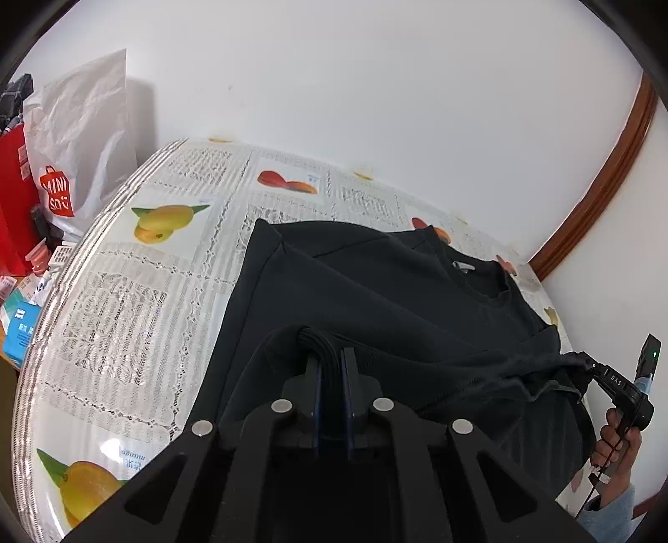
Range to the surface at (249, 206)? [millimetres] It's 273 mm away.
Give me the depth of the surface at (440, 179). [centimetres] It's 44.7 cm away.
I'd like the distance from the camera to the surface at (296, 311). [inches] 7.7 in.
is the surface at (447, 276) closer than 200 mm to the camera no
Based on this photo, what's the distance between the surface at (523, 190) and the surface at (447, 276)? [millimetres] About 411 mm apart.
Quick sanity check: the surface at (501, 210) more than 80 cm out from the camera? no
